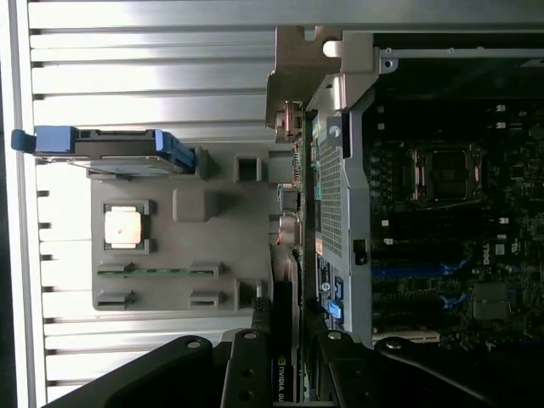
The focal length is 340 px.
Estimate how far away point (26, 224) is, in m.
0.415
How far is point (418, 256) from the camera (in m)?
0.410
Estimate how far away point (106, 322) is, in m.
0.421
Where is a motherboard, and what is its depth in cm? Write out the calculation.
Position in the image: (454, 167)
Opposite edges: (453, 100), (453, 348)
Size in the image = 348 - 100 = 248 px
Actual size: about 30.7 cm
Depth = focal length * actual size / size in the image = 340 * 30.7 / 248 = 42.1 cm
